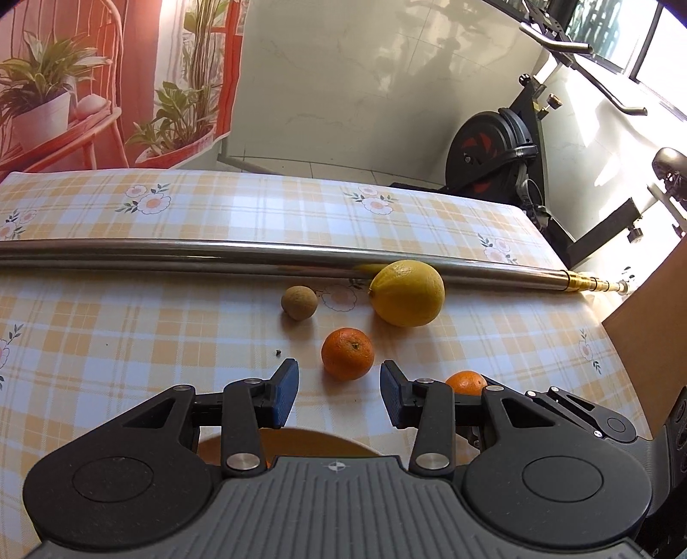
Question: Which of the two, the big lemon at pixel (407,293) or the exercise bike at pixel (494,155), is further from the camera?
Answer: the exercise bike

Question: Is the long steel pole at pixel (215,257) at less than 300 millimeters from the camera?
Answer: yes

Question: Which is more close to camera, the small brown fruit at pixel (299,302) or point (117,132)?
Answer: the small brown fruit at pixel (299,302)

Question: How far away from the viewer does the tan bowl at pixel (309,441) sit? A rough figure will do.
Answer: approx. 175 millimeters

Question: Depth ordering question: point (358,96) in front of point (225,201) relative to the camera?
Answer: no

